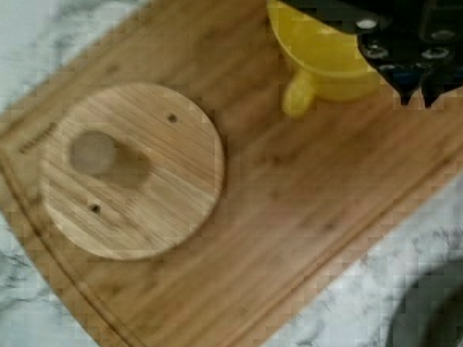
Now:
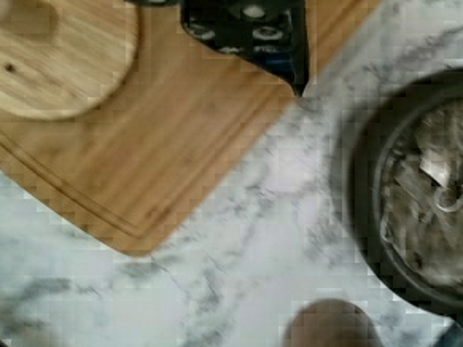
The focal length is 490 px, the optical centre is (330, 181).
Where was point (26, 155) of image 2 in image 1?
[88, 289]
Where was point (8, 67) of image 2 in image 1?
[94, 208]
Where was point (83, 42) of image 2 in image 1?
[166, 188]
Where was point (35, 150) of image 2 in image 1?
[98, 286]
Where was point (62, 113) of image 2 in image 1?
[133, 255]
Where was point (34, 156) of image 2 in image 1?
[95, 291]
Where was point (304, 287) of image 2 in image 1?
out of view
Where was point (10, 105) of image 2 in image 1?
[85, 241]
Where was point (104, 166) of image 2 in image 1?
[161, 308]
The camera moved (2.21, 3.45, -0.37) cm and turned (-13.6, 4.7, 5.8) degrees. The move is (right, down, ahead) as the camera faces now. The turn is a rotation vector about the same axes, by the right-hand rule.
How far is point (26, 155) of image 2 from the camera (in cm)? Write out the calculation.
In image 1: (88, 289)
Lens distortion: small
Without the rotation = (88, 289) rotated by (13.6, -4.7, -5.8) degrees = (51, 199)
Parallax in y = 199 - 155 = 44 px
Pixels from centre = 199 - 181 = 18 px
Depth = (focal length * move down - pixels from centre * move ahead) / parallax = (490 * 3.45 - 18 * (-0.37)) / 44 = (1690.5 - (-6.66)) / 44 = 1697.16 / 44 = 38.6 cm
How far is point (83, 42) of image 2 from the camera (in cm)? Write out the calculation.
In image 1: (166, 188)
Lens distortion: small
Without the rotation = (166, 188) rotated by (13.6, -4.7, -5.8) degrees = (111, 88)
Parallax in y = 88 - 42 = 46 px
Pixels from centre = 88 - 181 = -93 px
Depth = (focal length * move down - pixels from centre * move ahead) / parallax = (490 * 3.45 - (-93) * (-0.37)) / 46 = (1690.5 - 34.41) / 46 = 1656.09 / 46 = 36.0 cm
